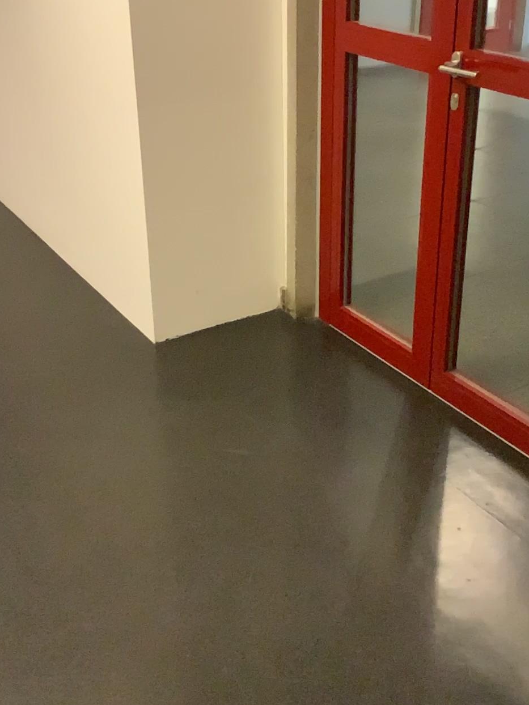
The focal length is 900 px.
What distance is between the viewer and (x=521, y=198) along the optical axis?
14.7 feet

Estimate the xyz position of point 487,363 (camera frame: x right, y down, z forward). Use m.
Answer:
(0.76, 0.04, 3.03)

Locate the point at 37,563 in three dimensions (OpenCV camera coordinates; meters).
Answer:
(-0.54, 0.50, 2.24)

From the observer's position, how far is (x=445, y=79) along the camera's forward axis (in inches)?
93.6

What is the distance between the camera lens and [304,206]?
3200 millimetres

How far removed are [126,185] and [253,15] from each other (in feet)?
2.38

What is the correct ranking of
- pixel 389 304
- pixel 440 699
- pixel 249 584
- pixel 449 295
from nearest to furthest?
1. pixel 440 699
2. pixel 249 584
3. pixel 449 295
4. pixel 389 304

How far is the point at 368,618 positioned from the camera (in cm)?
206

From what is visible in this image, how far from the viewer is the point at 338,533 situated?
2.32m

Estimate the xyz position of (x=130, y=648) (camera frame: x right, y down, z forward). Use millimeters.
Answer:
(-282, 625, 2006)

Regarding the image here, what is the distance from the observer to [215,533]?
2.33m

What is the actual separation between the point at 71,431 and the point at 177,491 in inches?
17.6

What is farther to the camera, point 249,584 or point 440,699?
point 249,584

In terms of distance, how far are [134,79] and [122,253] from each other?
30.3 inches

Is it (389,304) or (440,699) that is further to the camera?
(389,304)

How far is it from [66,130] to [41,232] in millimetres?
846

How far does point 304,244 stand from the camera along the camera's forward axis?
10.7 ft

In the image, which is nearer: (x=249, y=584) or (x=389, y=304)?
(x=249, y=584)

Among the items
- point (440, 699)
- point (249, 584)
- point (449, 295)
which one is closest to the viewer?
point (440, 699)

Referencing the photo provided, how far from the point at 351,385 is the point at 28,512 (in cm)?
109

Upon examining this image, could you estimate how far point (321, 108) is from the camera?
2913 mm

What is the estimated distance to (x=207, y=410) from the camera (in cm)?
285

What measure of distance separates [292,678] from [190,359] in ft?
4.60
